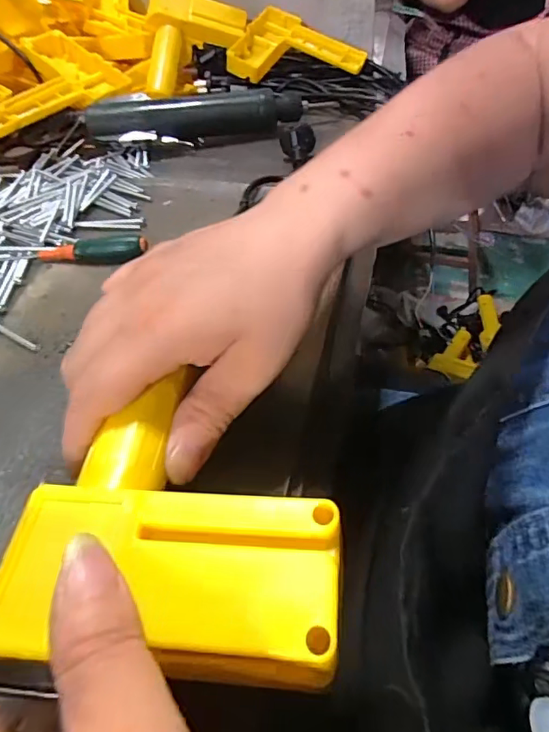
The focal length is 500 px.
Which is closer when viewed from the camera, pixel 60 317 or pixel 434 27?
pixel 60 317

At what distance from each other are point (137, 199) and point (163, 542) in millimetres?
319

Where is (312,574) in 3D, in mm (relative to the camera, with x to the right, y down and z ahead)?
(12, 59, 160)

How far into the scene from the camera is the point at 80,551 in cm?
15.6

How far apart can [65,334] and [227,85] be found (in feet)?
1.267

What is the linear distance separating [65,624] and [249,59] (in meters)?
0.607

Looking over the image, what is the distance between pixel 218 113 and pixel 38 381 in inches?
12.76

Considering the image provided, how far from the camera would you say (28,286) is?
13.32 inches

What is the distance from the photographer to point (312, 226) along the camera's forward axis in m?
0.201

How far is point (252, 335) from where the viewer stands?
19.6cm

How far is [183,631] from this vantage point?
15.4 centimetres

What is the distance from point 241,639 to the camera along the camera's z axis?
15.1 centimetres

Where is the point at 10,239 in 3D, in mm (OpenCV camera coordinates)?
(-203, -100, 379)

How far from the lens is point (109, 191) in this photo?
1.380 ft

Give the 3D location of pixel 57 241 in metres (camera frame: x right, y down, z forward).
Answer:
(-0.163, -0.097, 0.368)

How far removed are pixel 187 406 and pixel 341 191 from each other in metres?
0.112

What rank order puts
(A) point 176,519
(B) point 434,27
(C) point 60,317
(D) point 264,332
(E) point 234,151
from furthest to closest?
(B) point 434,27
(E) point 234,151
(C) point 60,317
(D) point 264,332
(A) point 176,519

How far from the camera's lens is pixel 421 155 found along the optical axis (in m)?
0.223

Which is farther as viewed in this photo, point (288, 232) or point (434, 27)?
point (434, 27)

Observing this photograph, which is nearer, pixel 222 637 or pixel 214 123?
pixel 222 637

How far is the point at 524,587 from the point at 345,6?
0.667m

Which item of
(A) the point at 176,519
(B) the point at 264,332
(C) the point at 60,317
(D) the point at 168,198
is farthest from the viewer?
(D) the point at 168,198

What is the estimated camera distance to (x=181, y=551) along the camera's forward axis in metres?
0.168
